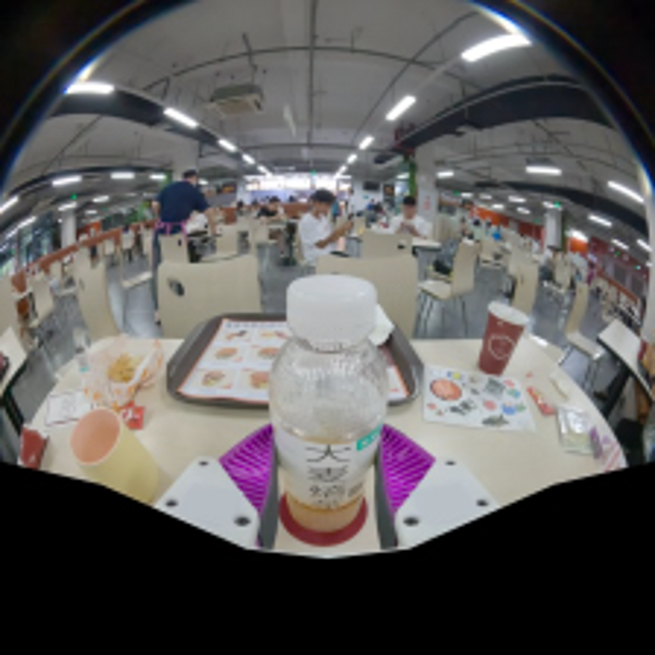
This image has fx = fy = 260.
the spot at (410, 241) vs the spot at (451, 343) depth delta (centimetres): 109.5
lens-to-spot at (226, 481) distance (centimetres): 8.1
the spot at (407, 469) depth estimate (centimetres): 9.4
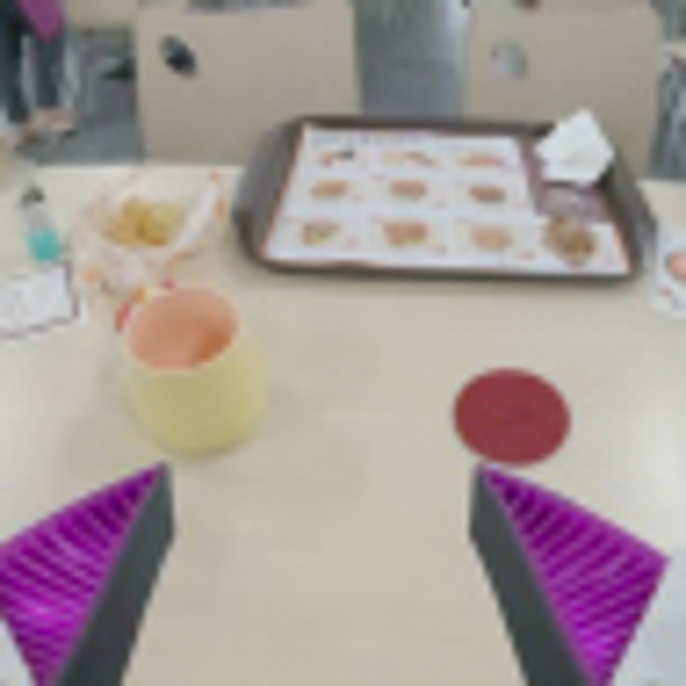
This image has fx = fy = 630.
the spot at (660, 198) vs the spot at (523, 314) depth delta (centimetres): 11.9
lens-to-spot at (646, 617) distance (centimetres): 8.8
the spot at (83, 10) depth estimate (centimetres): 201.9
